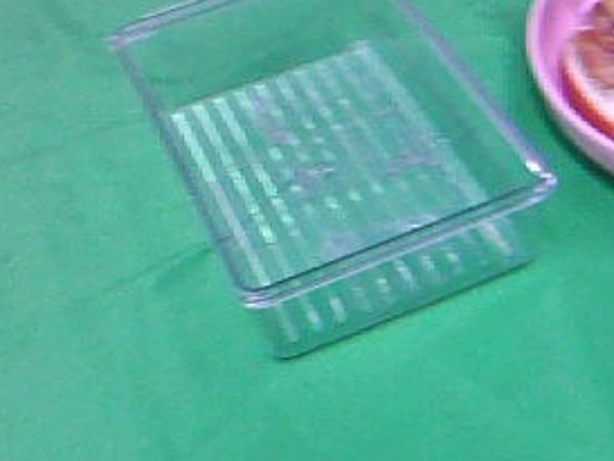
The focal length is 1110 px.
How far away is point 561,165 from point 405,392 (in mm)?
140

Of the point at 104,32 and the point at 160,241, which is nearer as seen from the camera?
the point at 160,241

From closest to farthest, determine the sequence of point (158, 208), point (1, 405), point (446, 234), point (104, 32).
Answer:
point (446, 234)
point (1, 405)
point (158, 208)
point (104, 32)

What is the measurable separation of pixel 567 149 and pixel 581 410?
0.143 m

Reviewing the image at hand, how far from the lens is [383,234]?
0.480 meters

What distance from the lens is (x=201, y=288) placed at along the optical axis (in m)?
0.476

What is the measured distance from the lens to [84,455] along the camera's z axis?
426 millimetres

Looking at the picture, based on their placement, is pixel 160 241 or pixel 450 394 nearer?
pixel 450 394

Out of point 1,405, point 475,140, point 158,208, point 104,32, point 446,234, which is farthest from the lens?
point 104,32

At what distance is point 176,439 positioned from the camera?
0.425 metres

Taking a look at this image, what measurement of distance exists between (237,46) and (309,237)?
4.94 inches

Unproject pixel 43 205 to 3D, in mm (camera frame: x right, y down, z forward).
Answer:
(-121, -11, 524)

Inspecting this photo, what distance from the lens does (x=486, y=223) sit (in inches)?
16.85

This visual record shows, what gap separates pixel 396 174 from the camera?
50.6 centimetres

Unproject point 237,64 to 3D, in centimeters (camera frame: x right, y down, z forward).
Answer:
(-3.5, -8.3, 56.6)

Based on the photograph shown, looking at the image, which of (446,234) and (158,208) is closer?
(446,234)

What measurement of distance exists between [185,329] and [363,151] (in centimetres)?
12.4

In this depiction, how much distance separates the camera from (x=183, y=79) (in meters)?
0.558

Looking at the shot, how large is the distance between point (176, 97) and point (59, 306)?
133mm

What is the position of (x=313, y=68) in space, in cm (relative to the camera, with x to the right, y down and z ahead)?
(0.4, -8.2, 56.6)

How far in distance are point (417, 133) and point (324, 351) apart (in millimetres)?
131

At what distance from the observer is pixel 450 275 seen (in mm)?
444

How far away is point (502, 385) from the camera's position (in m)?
0.421
